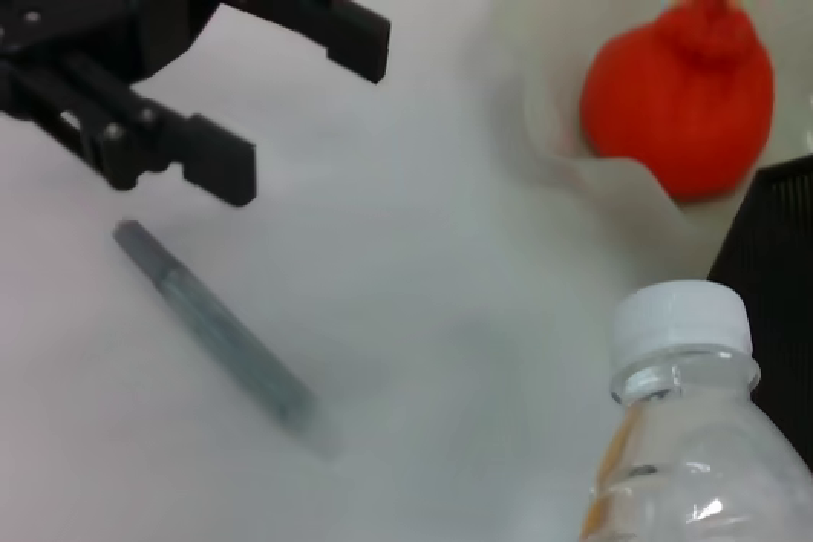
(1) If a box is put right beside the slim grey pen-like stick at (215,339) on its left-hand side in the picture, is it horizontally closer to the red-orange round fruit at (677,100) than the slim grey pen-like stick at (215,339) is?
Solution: No.
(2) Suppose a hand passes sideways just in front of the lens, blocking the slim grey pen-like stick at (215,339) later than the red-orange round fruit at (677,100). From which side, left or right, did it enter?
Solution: Right.
